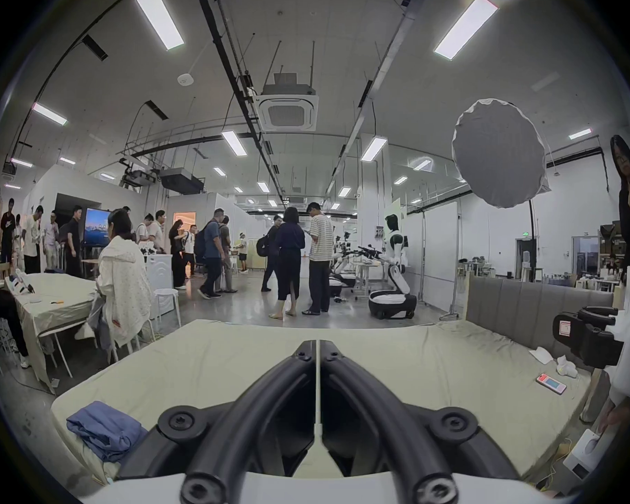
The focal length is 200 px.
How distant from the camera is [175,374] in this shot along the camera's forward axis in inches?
20.42

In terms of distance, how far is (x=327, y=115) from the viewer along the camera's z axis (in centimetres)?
519.4

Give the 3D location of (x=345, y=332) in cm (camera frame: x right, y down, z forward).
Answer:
(18.7, 49.4, 112.7)

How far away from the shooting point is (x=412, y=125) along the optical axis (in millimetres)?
5018

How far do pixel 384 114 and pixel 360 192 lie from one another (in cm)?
277.5

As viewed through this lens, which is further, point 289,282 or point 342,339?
point 289,282

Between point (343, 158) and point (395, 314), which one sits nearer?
point (395, 314)

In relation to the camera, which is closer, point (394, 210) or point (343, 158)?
point (394, 210)

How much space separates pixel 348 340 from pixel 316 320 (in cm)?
173.8

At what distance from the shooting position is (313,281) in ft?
9.75

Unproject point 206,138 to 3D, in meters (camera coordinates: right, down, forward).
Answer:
(-2.766, -2.905, 4.004)

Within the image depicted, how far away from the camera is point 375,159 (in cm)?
643.3

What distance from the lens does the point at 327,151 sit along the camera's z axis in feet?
23.75

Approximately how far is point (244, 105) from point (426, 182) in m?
8.44

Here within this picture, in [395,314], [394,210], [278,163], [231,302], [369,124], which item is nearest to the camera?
[395,314]

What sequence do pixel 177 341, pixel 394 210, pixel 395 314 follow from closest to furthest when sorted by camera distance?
pixel 177 341, pixel 395 314, pixel 394 210

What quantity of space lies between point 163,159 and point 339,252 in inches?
288.88

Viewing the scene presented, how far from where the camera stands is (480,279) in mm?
1068

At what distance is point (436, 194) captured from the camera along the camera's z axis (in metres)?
8.43

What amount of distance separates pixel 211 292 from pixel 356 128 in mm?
5226

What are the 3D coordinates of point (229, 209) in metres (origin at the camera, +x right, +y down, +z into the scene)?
(-3.502, -1.770, 7.515)

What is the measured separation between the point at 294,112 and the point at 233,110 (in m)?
2.69

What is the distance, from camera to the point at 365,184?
255.82 inches
